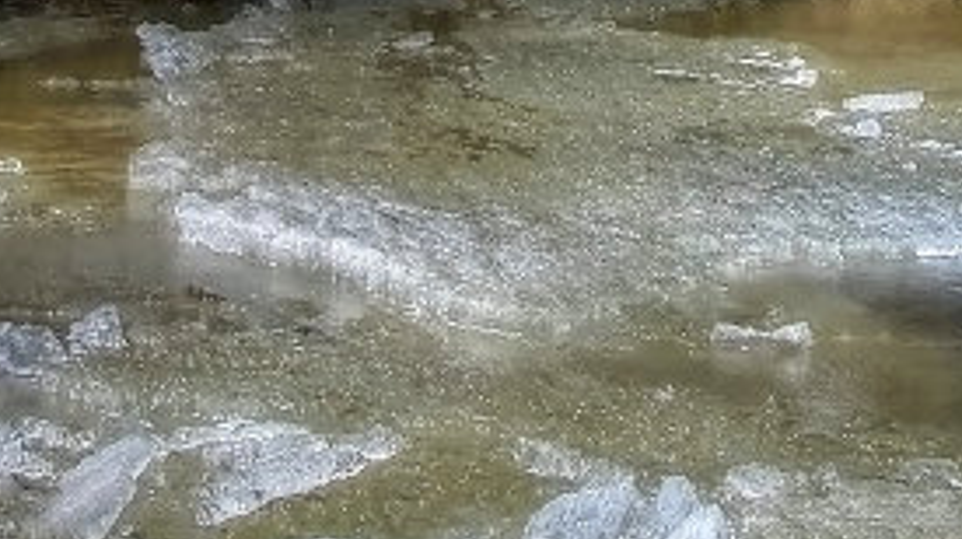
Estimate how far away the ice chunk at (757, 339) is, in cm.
645.1
